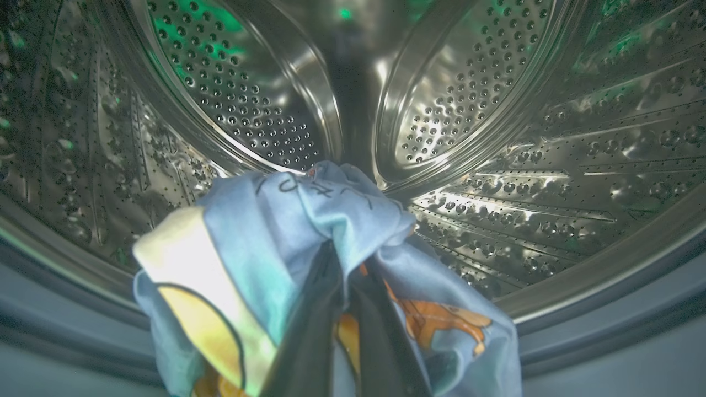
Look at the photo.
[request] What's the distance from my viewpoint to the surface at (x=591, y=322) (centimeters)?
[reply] 12.2 cm
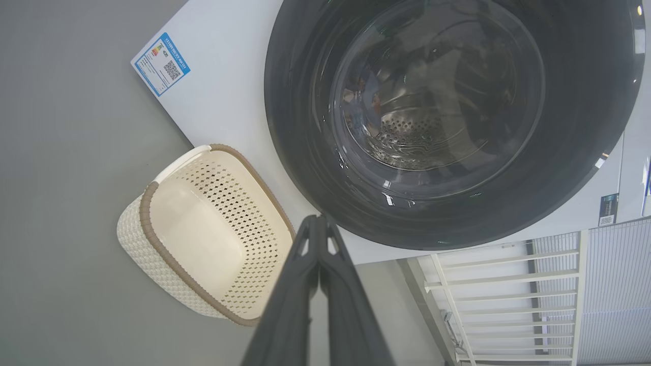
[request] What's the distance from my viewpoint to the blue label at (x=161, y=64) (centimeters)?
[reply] 42.5 cm
